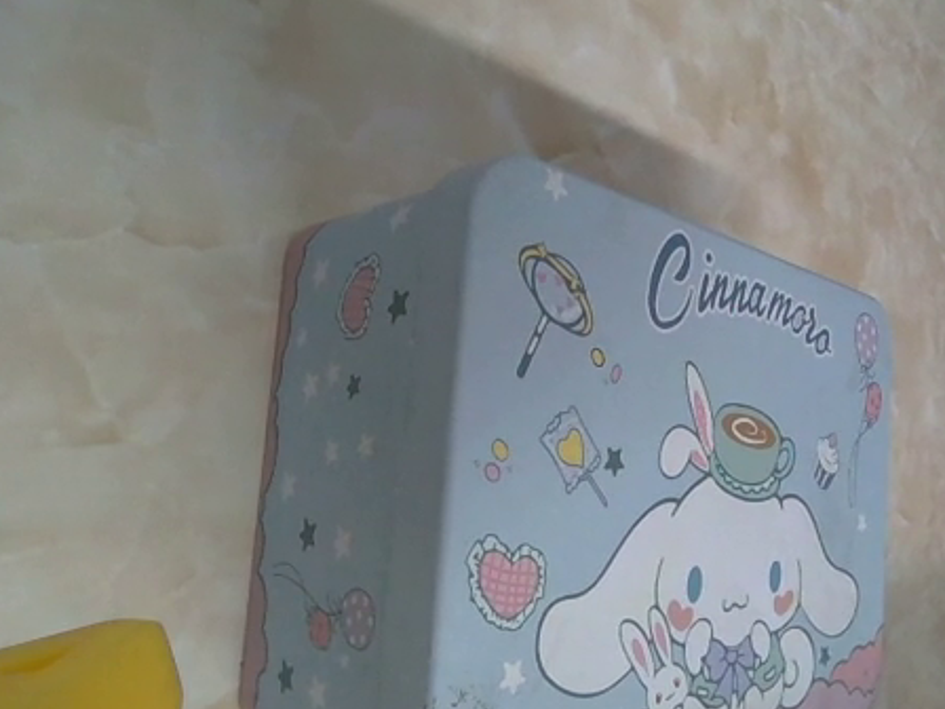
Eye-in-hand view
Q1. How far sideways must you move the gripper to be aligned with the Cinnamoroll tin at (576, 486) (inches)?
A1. Left: 0.1 inches.

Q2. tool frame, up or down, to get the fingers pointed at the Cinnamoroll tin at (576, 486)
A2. Down.

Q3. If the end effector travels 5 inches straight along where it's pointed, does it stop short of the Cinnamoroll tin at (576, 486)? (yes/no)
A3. No.

